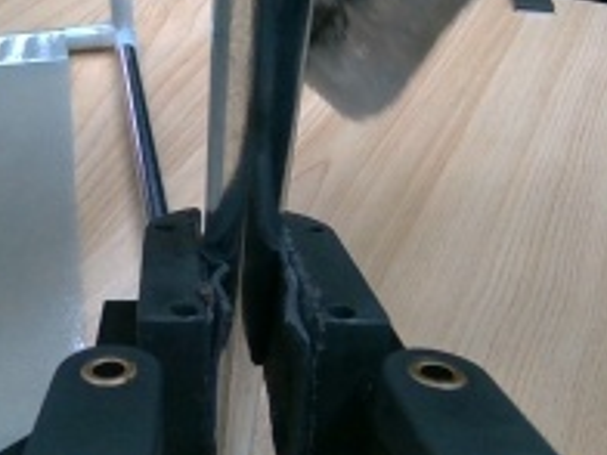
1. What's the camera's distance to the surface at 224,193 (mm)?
88 mm.
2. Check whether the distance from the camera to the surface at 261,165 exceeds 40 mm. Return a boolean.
True
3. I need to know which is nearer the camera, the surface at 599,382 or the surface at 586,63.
The surface at 599,382.
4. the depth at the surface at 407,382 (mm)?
73 mm.
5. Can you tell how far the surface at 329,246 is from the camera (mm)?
100 mm.
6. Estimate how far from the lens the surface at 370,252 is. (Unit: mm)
243 mm.
